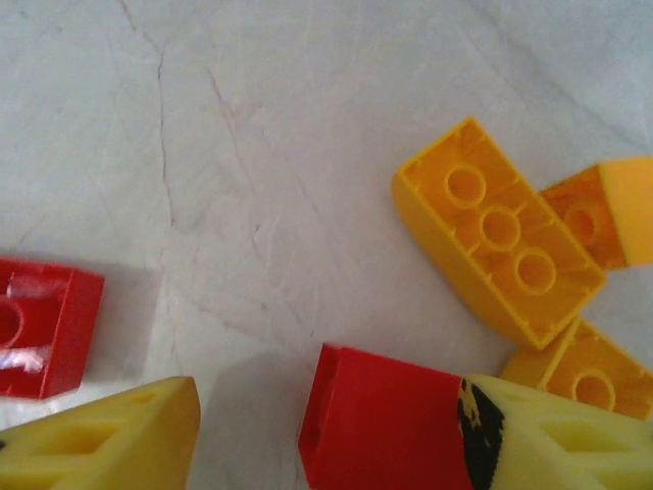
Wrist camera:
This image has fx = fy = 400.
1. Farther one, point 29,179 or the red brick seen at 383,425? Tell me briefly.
point 29,179
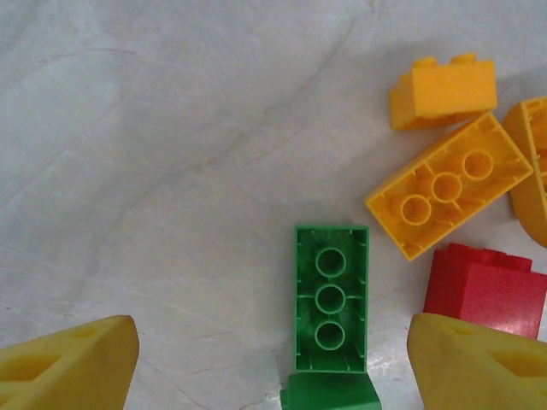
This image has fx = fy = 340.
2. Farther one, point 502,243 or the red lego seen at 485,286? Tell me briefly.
point 502,243
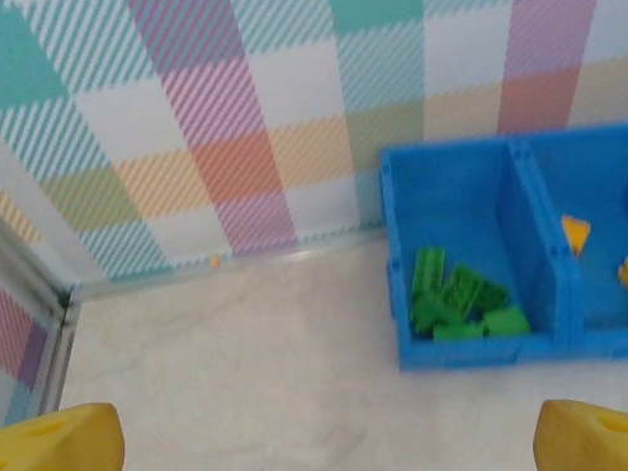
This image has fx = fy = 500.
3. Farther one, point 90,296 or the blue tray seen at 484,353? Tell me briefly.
point 90,296
